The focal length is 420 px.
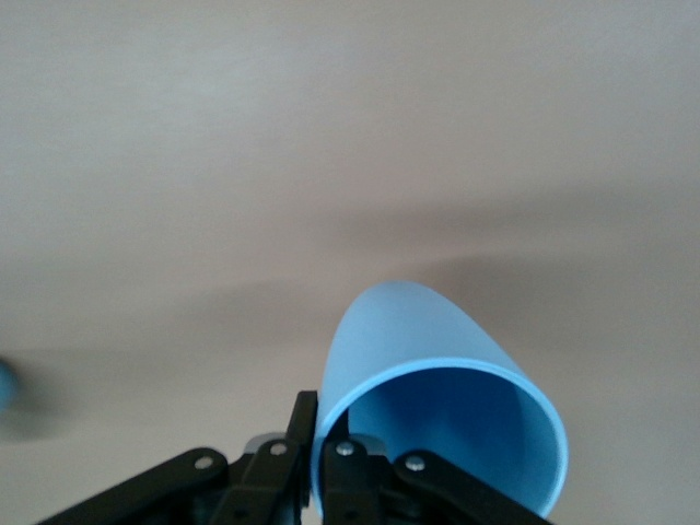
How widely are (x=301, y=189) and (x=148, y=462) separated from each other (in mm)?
309

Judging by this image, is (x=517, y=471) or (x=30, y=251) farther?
(x=30, y=251)

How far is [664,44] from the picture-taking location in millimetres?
305

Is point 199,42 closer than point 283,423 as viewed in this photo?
Yes

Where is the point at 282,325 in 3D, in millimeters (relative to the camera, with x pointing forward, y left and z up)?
(369, 61, -53)

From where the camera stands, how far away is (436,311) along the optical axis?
0.164m

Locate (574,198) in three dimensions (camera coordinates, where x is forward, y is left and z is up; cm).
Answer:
(33.7, -17.8, 5.3)

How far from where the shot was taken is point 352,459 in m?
0.113

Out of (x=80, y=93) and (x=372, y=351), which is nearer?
(x=372, y=351)

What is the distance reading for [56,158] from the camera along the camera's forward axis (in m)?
0.328

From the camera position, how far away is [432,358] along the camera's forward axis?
0.116 meters

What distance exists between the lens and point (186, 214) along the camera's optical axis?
34.1 cm

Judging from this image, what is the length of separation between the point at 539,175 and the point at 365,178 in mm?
137

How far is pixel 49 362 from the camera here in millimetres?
380

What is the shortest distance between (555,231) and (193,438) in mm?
377

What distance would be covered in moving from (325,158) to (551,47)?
184 millimetres

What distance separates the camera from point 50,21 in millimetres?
300
